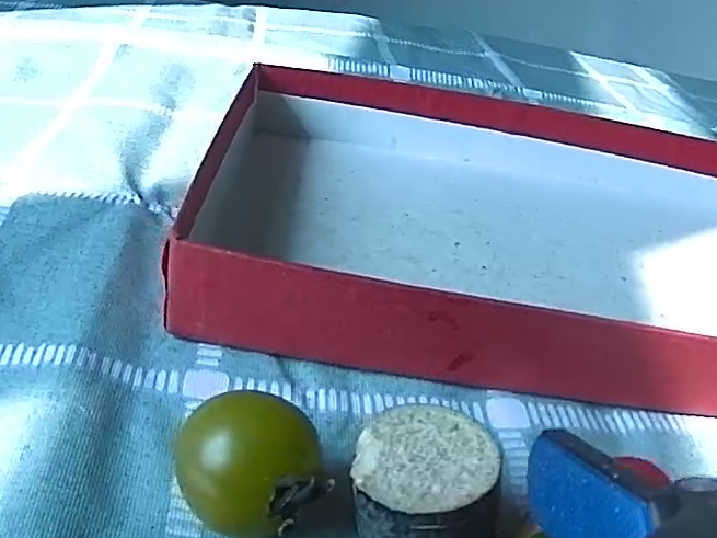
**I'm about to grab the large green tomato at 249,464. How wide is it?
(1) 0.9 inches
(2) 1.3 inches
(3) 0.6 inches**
(2) 1.3 inches

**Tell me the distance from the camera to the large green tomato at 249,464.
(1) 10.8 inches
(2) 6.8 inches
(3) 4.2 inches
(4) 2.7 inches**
(2) 6.8 inches

